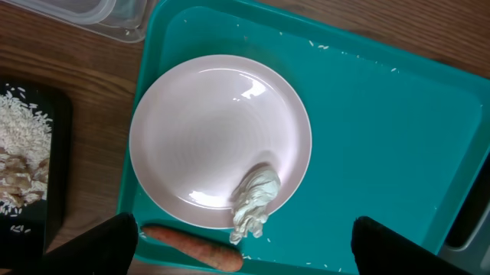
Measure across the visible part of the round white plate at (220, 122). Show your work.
True size ≈ 18.3 cm
Opposite edges: (135, 170), (304, 110)
Size in pixels = √((304 - 135)² + (170 - 110)²) = 179 px
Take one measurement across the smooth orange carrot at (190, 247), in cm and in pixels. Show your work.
True size ≈ 2.2 cm
Opposite edges: (188, 255), (195, 236)
Size in pixels = √((195 - 188)² + (255 - 236)²) = 20 px
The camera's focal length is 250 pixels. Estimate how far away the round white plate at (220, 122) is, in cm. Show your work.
Depth = focal length × true size / size in pixels = 250 × 18.3 / 179 = 25.6 cm
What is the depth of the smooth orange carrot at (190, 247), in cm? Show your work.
Depth = focal length × true size / size in pixels = 250 × 2.2 / 20 = 27.5 cm
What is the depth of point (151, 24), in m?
0.23
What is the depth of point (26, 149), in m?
0.24
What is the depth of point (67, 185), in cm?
27.2
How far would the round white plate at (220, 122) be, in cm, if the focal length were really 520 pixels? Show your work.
Depth = focal length × true size / size in pixels = 520 × 18.3 / 179 = 53.2 cm
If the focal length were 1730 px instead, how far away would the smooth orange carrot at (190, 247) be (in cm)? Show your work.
Depth = focal length × true size / size in pixels = 1730 × 2.2 / 20 = 190.3 cm
